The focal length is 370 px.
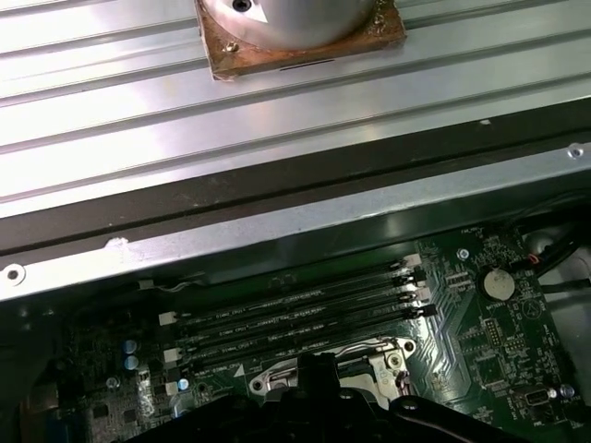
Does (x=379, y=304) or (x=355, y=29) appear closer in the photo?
(x=379, y=304)

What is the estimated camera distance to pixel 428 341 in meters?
0.227

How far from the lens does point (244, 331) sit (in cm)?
22.4

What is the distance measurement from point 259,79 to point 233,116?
38mm

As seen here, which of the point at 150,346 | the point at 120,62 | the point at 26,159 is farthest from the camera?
the point at 120,62

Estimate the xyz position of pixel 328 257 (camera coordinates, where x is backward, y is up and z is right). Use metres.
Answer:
(-0.233, -0.020, 0.022)

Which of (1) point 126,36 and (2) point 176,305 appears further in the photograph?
(1) point 126,36

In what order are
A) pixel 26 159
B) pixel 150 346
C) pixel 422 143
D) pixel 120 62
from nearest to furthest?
pixel 422 143 < pixel 150 346 < pixel 26 159 < pixel 120 62

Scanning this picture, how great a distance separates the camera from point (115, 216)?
8.4 cm

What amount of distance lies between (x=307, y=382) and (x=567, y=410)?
0.645 feet

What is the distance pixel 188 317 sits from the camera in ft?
0.728

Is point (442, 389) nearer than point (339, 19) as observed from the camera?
Yes

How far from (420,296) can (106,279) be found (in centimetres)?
17.9

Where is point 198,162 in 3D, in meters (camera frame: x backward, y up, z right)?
(-0.271, 0.047, -0.071)

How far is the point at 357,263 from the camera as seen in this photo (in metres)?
0.235

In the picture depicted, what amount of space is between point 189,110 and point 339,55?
127 mm

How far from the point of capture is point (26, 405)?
187 millimetres

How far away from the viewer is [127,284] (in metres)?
0.176

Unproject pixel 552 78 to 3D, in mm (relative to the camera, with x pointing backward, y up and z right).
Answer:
(-295, 121, 211)

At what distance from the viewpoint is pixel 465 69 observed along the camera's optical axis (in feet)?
0.967

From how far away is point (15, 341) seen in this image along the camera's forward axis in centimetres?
15.2

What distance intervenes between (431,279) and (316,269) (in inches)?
2.97

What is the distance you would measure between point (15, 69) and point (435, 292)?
35.6 centimetres
